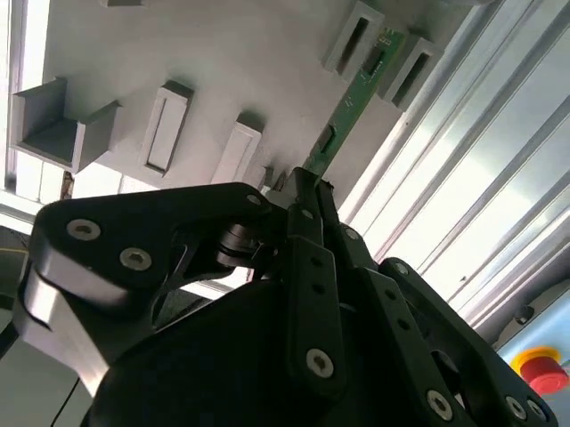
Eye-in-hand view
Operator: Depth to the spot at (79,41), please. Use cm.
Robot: ~20.0 centimetres
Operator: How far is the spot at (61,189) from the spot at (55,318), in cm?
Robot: ~22.8 centimetres
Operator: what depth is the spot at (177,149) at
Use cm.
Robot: ~23.2 centimetres
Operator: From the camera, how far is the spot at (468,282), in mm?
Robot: ~294 millimetres
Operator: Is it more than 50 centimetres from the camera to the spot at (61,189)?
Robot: no
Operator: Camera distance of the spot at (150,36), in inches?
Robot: ~7.8 inches
